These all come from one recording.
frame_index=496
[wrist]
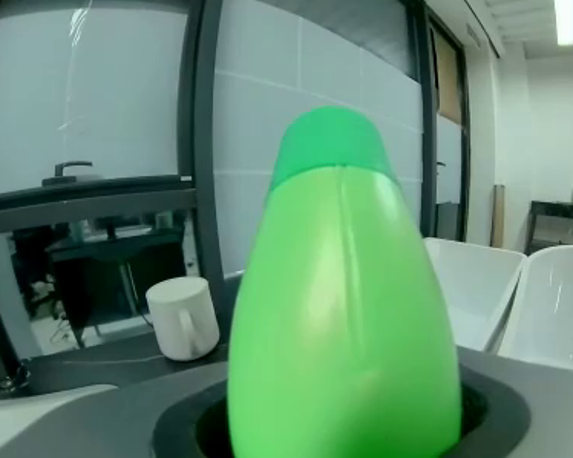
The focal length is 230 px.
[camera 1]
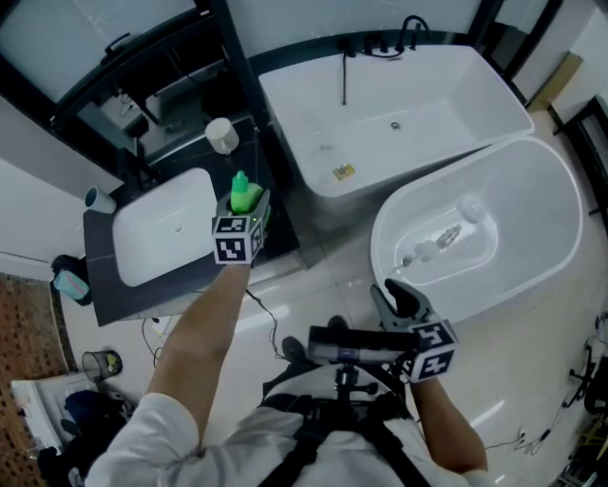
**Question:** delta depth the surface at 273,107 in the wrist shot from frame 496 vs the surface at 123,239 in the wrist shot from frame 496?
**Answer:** About 195 millimetres

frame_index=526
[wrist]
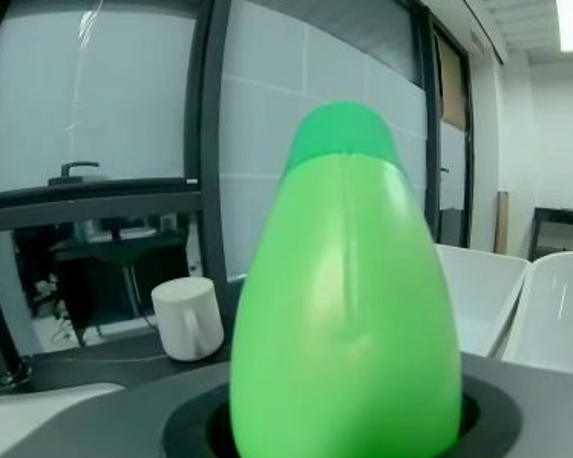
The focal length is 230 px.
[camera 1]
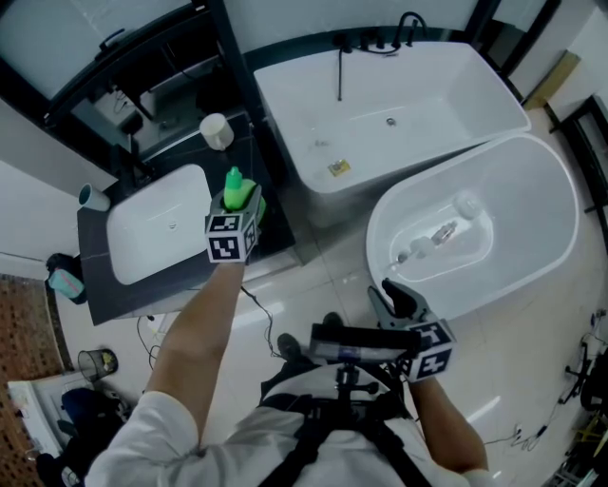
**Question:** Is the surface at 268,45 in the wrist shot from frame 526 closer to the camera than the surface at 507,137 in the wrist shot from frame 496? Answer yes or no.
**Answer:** Yes

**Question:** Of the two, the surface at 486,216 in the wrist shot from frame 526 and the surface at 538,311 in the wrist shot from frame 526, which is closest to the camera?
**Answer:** The surface at 538,311 in the wrist shot from frame 526

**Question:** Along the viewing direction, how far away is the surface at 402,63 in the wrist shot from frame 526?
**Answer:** About 1315 millimetres

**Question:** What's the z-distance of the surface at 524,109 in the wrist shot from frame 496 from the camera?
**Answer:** About 1651 millimetres

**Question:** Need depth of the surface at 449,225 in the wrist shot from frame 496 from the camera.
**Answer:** About 1945 millimetres

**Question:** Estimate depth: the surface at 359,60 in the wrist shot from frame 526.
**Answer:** About 1113 millimetres

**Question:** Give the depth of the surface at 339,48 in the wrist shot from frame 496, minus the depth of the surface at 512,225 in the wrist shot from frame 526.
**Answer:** -966 millimetres

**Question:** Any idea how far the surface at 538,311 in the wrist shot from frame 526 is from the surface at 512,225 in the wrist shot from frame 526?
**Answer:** About 2407 millimetres

